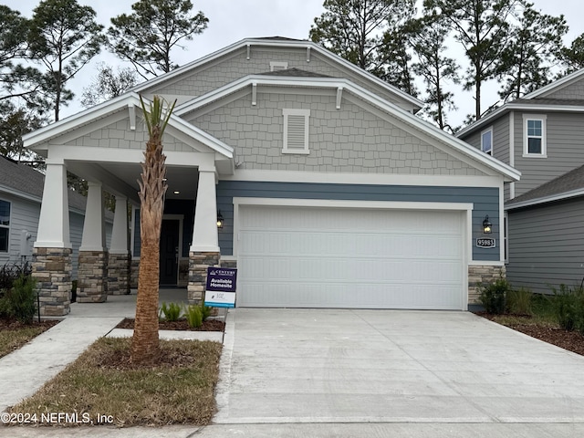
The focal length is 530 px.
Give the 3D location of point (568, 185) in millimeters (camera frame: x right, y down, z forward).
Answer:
(7436, -894, 14352)

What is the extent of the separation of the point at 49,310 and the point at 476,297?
882cm

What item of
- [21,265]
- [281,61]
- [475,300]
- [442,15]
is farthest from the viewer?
[442,15]

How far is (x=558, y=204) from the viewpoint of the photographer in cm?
1439

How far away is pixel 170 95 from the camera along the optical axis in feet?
55.2

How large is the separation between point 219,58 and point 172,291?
744cm

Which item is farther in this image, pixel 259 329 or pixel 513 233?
pixel 513 233

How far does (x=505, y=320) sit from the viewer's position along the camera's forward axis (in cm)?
1079

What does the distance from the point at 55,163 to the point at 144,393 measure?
578cm

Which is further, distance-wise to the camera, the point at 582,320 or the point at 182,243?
the point at 182,243

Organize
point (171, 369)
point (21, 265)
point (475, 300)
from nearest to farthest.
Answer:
point (171, 369)
point (475, 300)
point (21, 265)

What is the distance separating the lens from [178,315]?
9.16m

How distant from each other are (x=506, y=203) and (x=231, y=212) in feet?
30.4

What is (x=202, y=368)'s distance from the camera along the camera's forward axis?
631 cm

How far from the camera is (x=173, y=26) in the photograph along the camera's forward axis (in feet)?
86.6

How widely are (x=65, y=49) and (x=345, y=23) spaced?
570 inches

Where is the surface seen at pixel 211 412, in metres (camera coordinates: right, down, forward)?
(-0.75, 1.81, 5.00)

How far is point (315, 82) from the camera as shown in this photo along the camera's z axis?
39.0 feet

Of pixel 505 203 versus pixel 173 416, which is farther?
pixel 505 203

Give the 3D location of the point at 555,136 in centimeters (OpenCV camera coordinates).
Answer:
(820, -257, 1664)

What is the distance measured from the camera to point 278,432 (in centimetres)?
466

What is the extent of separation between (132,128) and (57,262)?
2723 millimetres

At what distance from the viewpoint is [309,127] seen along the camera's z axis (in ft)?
39.8
